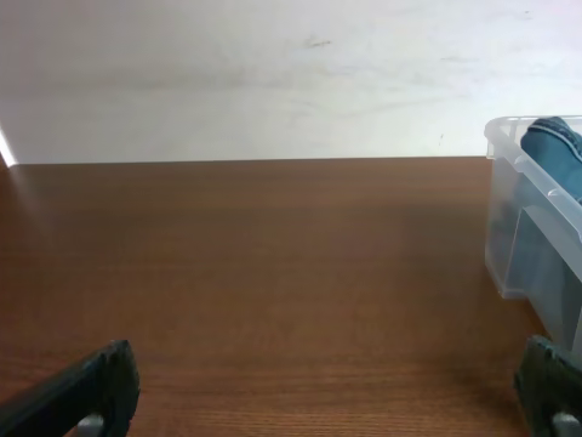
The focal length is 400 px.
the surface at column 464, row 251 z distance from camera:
39.6 centimetres
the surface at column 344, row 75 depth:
55.8 centimetres
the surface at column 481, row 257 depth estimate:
38.4 centimetres
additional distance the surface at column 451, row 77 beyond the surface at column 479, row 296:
19.9 centimetres
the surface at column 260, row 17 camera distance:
53.3 centimetres
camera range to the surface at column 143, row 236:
47.7 centimetres
